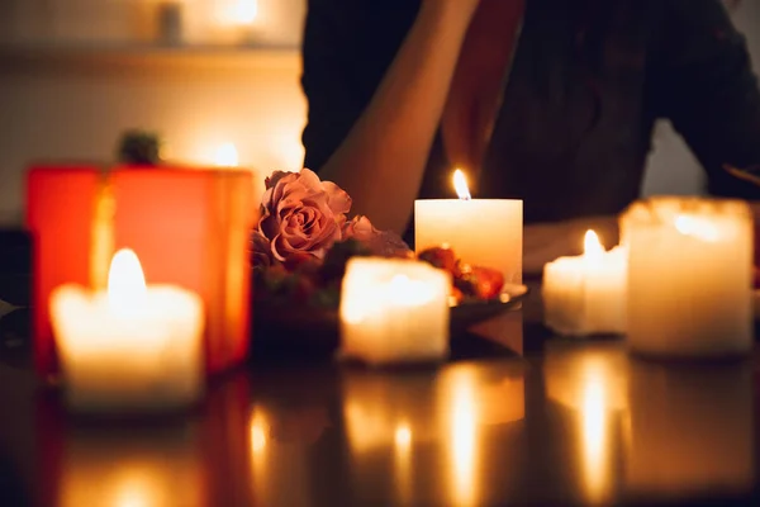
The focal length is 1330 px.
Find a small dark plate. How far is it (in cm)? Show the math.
Pixel: (326, 326)
Edges: (255, 336), (523, 298)
Size in the image = √((523 − 255)² + (336 − 298)²) = 271 px
Actual size ≈ 16.2 cm
Depth = focal length × actual size / size in the image = 1330 × 16.2 / 271 = 79.5 cm
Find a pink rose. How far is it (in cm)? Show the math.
Pixel: (300, 214)
Edges: (255, 247), (338, 186)
Size in the image = √((338 − 255)² + (247 − 186)²) = 103 px
Actual size ≈ 7.2 cm
Depth = focal length × actual size / size in the image = 1330 × 7.2 / 103 = 93.0 cm
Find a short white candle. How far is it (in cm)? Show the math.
Pixel: (129, 342)
Edges: (51, 302), (203, 380)
Size in the image = √((203 − 51)² + (380 − 302)²) = 171 px
Actual size ≈ 8.1 cm
Depth = focal length × actual size / size in the image = 1330 × 8.1 / 171 = 63.0 cm
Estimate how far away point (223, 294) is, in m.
0.70
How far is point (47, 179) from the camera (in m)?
0.67
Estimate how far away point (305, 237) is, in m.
0.92
